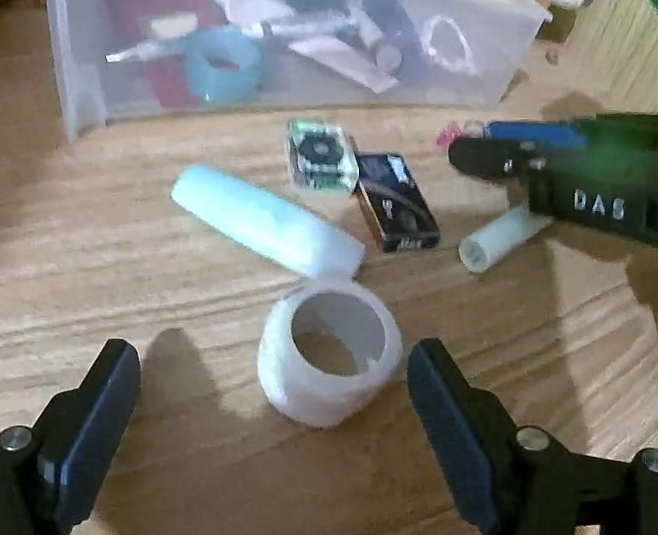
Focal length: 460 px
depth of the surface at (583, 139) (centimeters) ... 19.4
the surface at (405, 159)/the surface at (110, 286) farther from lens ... surface at (405, 159)
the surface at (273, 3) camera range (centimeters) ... 16.2
